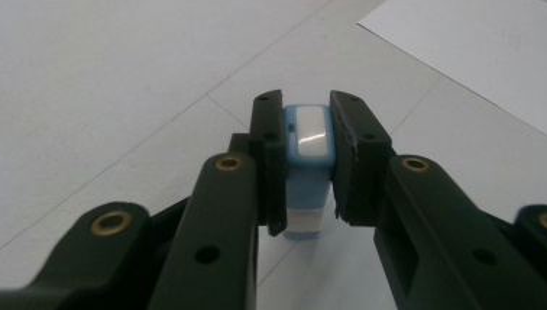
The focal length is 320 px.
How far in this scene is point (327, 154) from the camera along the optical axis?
0.318 feet

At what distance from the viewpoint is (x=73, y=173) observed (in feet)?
0.51

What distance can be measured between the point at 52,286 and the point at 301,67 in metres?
0.16

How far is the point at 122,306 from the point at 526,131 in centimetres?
18.8

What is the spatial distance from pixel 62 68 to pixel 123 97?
0.161ft

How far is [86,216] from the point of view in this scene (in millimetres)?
63

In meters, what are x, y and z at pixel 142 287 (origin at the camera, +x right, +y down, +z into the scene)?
(-0.025, 0.025, 0.061)

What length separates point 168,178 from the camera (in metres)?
0.15

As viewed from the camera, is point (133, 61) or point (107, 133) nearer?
point (107, 133)

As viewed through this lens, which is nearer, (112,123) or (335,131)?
(335,131)

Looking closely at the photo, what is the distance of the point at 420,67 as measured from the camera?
0.18 m

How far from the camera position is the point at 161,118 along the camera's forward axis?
168 millimetres

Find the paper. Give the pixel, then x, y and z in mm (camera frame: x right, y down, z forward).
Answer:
(498, 54), at (135, -60, 180)

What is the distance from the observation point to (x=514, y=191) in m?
0.14

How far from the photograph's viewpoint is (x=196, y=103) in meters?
0.17

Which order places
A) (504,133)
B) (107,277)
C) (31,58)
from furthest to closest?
(31,58), (504,133), (107,277)

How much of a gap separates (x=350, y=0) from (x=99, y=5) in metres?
0.17

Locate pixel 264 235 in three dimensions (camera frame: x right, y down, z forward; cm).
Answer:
(-0.4, 3.4, 13.6)
